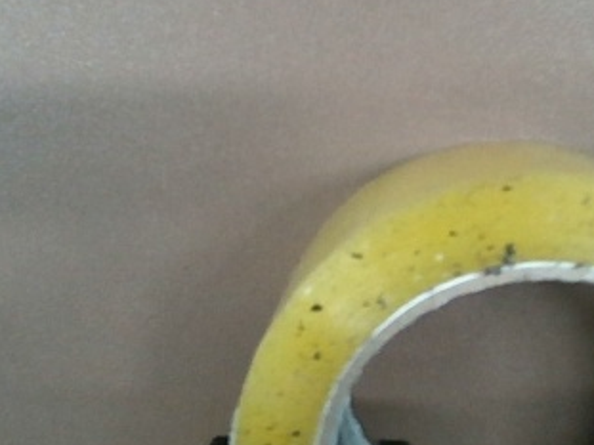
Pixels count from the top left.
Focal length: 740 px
Say which is more distant from the camera: the tape located at (558,241) or pixel (18,287). Tell me briefly.
Answer: pixel (18,287)
How far from the camera would you say pixel (381,211) is? (in centimetres) Roughly is fine. Tell me briefly.
Answer: 12 cm, roughly.
Need the farther of pixel (593,222) and pixel (222,8) from the camera. Answer in a sentence.
Answer: Pixel (222,8) is farther.
Find the distance between pixel (297,356) and the camera. (in centimetres) Roughly is fine. Answer in a sentence.
Answer: The camera is 12 cm from pixel (297,356).
Estimate the camera's range to pixel (413,329). (in centimetres) Roughly is fine. Answer in a sentence.
Answer: That's 17 cm.
Estimate how far from the lens pixel (403,148) is. (in centimetres) Roughly is fine. Answer in a sentence.
Answer: I'd say 16 cm.
What is the distance between pixel (297,356) and the tape located at (558,241), measured point to point? (in centimetres) Roughly is fine. Tell me briefly.
Answer: Approximately 5 cm.
